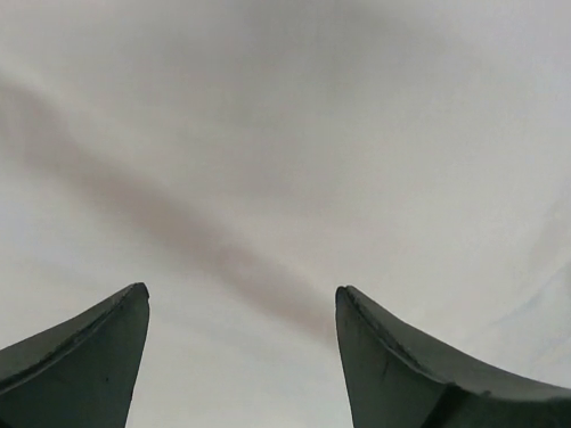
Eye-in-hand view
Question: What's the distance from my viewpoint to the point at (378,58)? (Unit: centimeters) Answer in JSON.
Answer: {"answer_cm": 19.7}

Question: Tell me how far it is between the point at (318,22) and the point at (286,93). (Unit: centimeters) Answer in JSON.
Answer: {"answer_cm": 3.1}

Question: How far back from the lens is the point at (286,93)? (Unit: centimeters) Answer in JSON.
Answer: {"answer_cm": 20.1}

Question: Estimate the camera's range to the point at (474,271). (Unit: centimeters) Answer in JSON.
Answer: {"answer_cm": 28.1}

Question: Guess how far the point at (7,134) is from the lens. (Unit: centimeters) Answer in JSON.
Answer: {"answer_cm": 19.2}

